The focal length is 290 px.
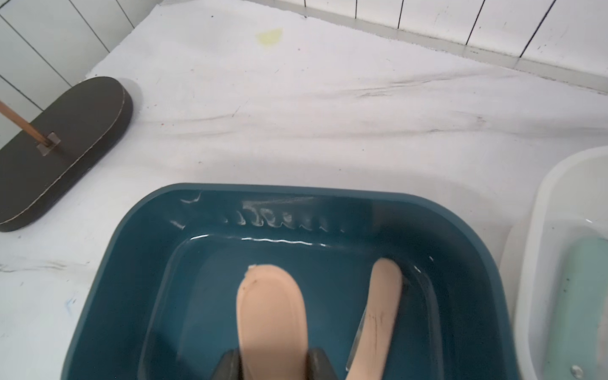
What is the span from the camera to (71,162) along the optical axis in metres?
0.298

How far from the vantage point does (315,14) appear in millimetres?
407

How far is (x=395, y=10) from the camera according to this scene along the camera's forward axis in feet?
1.174

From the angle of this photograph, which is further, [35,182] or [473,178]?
[35,182]

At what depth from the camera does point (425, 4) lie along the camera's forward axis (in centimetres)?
33.8

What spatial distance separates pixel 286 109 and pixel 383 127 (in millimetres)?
104

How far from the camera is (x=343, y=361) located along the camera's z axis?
7.79 inches

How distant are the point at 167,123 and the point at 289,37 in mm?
185

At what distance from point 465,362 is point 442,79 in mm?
247

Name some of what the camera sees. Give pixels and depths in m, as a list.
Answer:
- gripped knife [270, 308]: 0.090 m

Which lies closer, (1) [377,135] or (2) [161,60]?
(1) [377,135]

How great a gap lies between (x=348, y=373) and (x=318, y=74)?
11.03 inches

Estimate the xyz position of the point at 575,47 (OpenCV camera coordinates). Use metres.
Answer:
(0.250, -0.123, 0.299)

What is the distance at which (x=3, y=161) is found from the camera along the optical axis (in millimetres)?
314

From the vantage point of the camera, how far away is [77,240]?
0.891 feet

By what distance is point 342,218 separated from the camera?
0.690 feet

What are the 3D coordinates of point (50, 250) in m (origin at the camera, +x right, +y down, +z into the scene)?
(-0.266, 0.059, 0.270)

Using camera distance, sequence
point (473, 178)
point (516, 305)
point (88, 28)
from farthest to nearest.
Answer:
1. point (88, 28)
2. point (473, 178)
3. point (516, 305)
